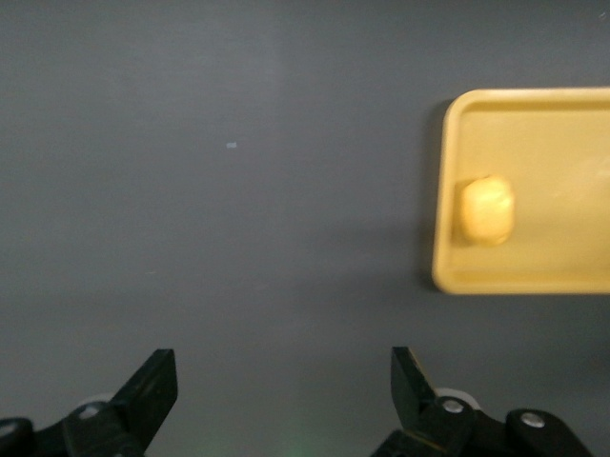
* **the spot at pixel column 124, row 274 depth estimate:** 533 mm
* **camera-to-spot at pixel column 439, row 210 distance:** 480 mm
* **depth to the spot at pixel column 228, row 273:** 531 mm
* **the spot at pixel column 154, row 156 camera distance:** 492 mm
* **camera range to the spot at pixel column 62, row 240:** 522 mm
* **the spot at pixel column 250, row 417 depth value:** 590 mm
